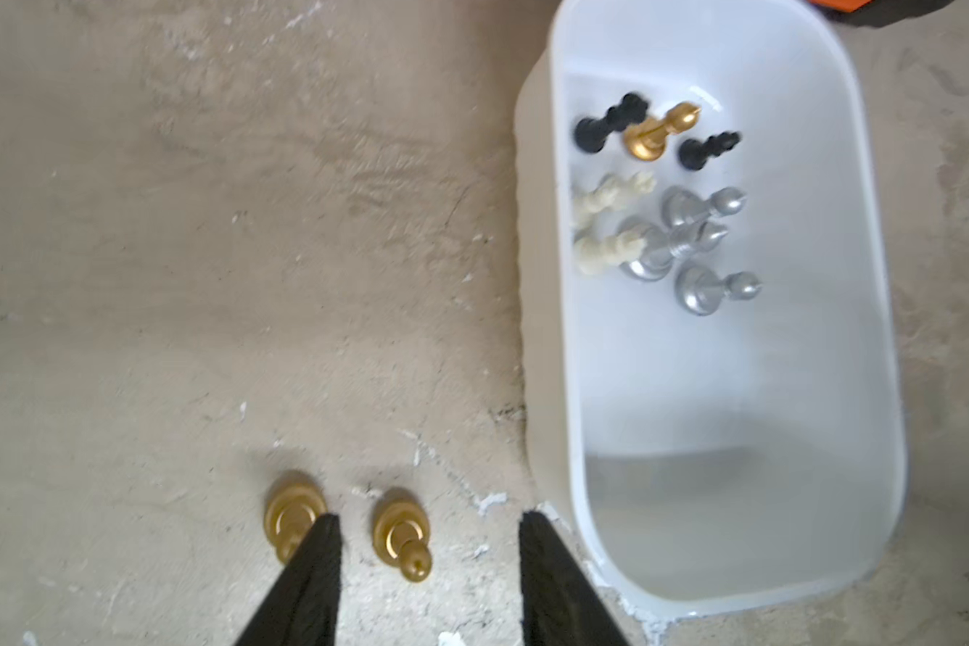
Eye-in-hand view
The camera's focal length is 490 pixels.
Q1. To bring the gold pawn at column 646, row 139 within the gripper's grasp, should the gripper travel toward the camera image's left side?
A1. no

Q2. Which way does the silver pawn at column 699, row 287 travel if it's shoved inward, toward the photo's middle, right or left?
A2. left

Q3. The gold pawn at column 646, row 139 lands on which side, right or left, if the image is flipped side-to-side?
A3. left

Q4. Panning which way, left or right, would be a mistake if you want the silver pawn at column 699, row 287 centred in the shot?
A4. left

